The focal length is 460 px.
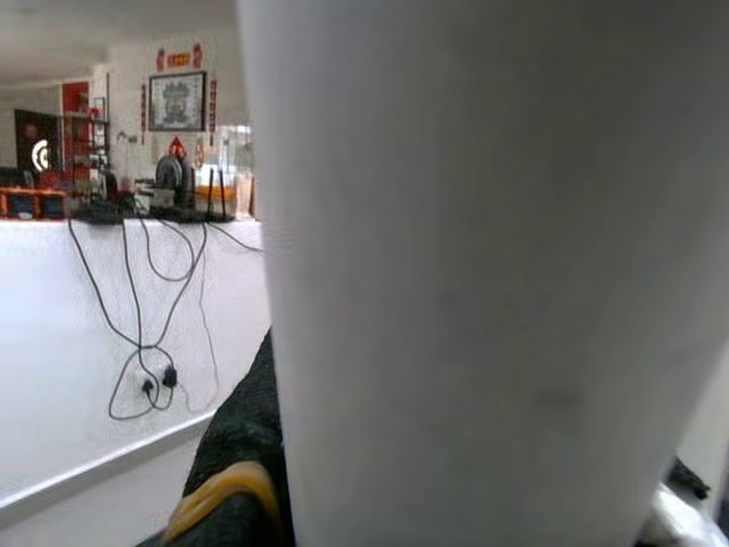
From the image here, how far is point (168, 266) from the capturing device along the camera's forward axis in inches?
54.27

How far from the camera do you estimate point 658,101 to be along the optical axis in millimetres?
39

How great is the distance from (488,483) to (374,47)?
48 millimetres

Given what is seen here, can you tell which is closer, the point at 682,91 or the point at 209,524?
the point at 682,91

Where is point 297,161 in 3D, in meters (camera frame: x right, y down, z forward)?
(-0.007, -0.012, 0.051)

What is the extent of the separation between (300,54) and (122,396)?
1.533 meters

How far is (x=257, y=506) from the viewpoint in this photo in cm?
6.1

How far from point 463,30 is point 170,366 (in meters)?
1.580

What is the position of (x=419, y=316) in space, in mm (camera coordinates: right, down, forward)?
(6, 5, 48)

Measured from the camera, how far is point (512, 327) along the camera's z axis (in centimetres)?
4.5

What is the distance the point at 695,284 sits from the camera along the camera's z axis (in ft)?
0.147

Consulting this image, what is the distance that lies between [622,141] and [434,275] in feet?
0.068

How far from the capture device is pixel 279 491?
2.50 inches

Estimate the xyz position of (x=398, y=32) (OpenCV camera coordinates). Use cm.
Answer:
(0.3, -2.0, 3.8)

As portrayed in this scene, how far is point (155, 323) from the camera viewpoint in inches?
54.43

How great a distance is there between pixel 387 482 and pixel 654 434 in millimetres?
33

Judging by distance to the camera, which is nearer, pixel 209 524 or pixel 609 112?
pixel 609 112

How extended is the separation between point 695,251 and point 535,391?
0.81 inches

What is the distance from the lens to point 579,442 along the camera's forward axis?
0.053m

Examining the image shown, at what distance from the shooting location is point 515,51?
0.037 meters
